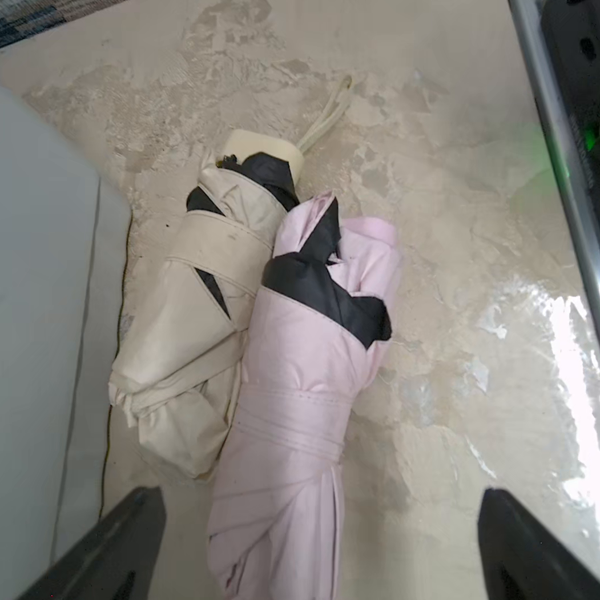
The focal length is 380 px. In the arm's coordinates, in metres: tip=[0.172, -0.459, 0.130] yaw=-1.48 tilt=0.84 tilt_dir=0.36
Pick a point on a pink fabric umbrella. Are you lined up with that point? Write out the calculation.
Pink fabric umbrella: pixel (319, 325)
Spot straight below the gripper: (385, 467)
Offset right in the picture ≈ -0.018 m
Offset up in the picture ≈ 0.058 m
Picture right, in the arm's axes = (cos(yaw), sin(yaw)) = (cos(-1.48), sin(-1.48)) = (0.091, -0.996)
Picture up, in the arm's axes = (-sin(yaw), cos(yaw)) = (0.996, 0.091)
Move = offset right × picture right + offset up × picture up = -0.018 × (0.091, -0.996) + 0.058 × (0.996, 0.091) = (0.056, 0.023) m
Target = tip + move = (0.172, -0.459) + (0.056, 0.023) = (0.228, -0.436) m
Distance to move = √(0.056² + 0.023²) = 0.061 m
Lined up (within 0.02 m)? 0.061 ≥ 0.02, so no
